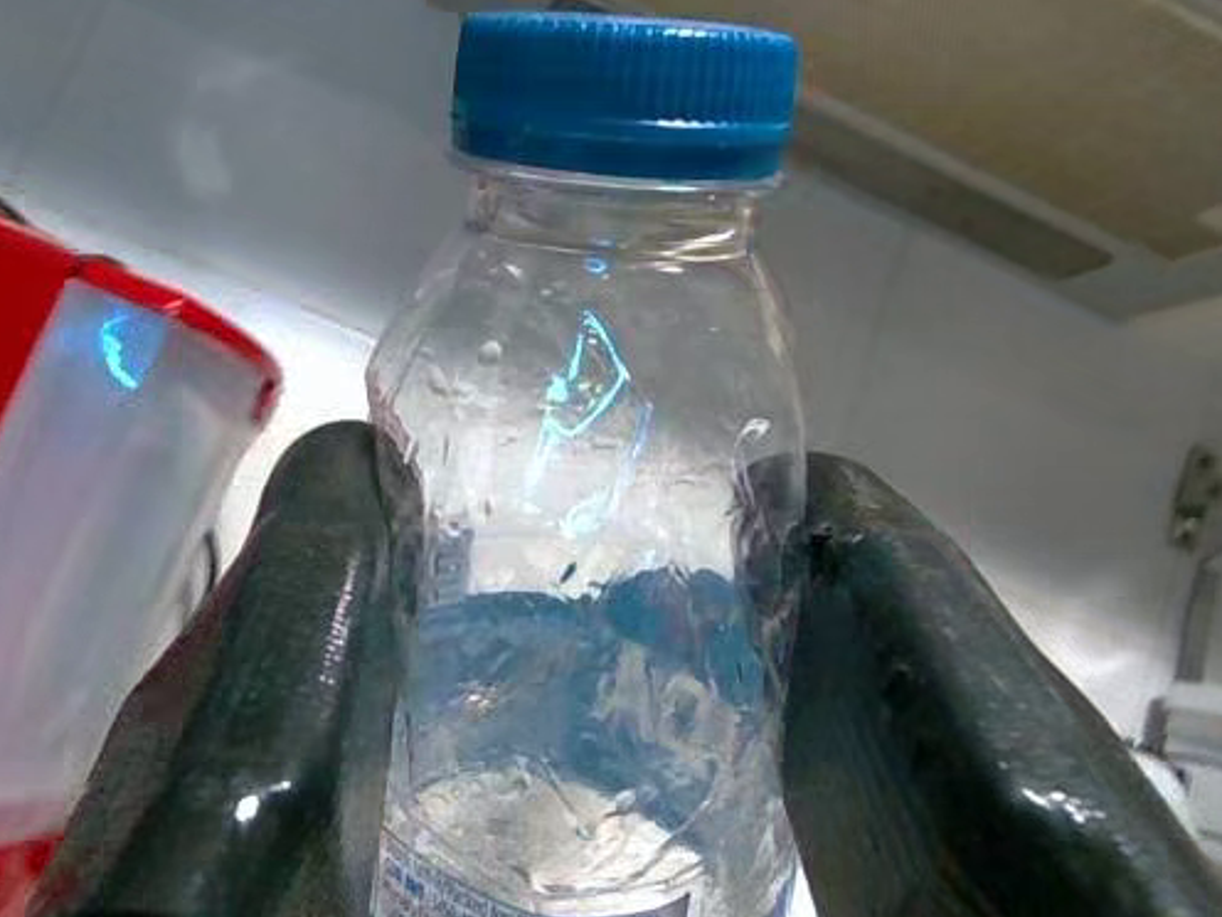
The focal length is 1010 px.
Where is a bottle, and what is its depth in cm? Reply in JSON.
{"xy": [590, 555], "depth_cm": 8.5}
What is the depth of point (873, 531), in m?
0.079
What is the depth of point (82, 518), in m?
0.391
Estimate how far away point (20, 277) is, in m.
0.388
